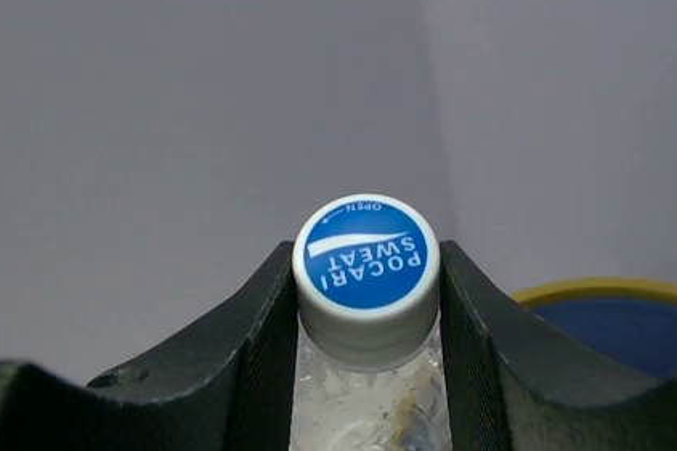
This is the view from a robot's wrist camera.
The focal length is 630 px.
The blue label is roughly 1 in across.
Along the camera's viewing axis, the blue label is 5 in out.
The depth of the blue-capped bottle is 7 in.
